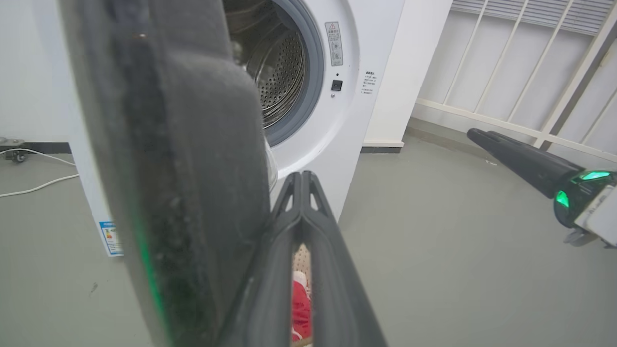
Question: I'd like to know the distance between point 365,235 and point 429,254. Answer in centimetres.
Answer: Approx. 20.6cm

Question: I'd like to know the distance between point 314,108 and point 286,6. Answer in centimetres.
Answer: Approx. 20.3cm

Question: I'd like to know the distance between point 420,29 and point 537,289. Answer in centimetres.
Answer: Approx. 105.7cm

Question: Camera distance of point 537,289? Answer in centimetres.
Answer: Approx. 72.9cm

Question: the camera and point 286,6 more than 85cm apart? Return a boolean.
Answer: False

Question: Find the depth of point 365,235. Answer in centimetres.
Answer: Approx. 81.3cm

